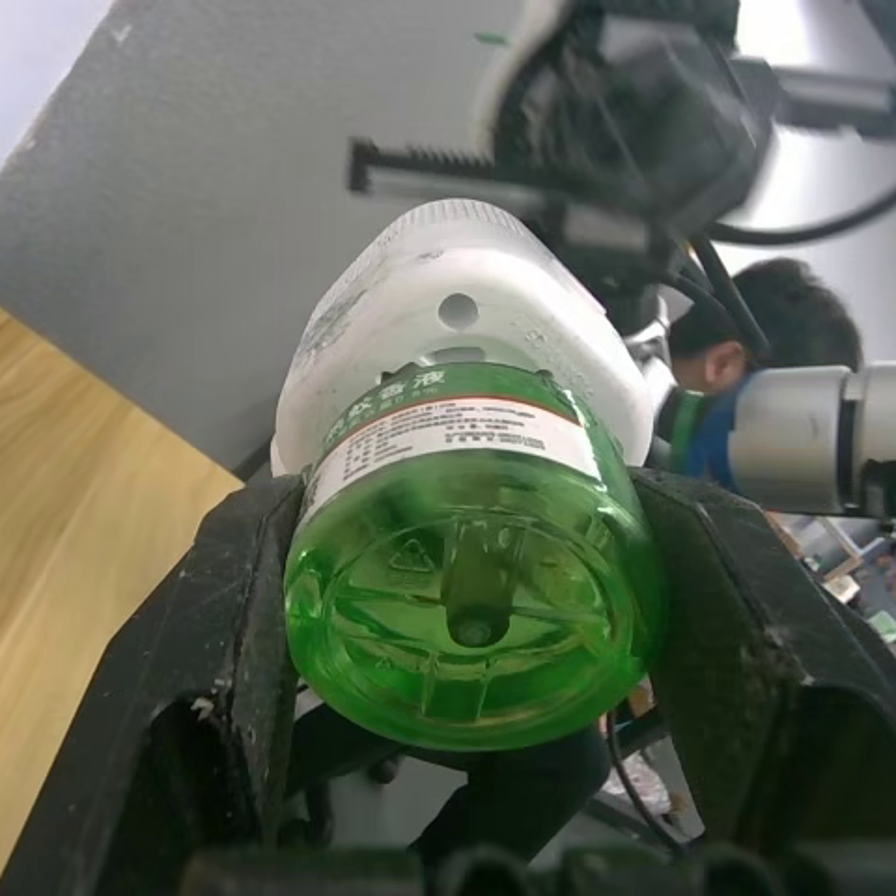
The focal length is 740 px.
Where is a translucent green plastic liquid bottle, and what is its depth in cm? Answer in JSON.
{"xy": [473, 579], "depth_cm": 7.7}
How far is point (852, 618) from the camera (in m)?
0.063
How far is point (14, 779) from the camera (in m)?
0.287
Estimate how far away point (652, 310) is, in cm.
22.8
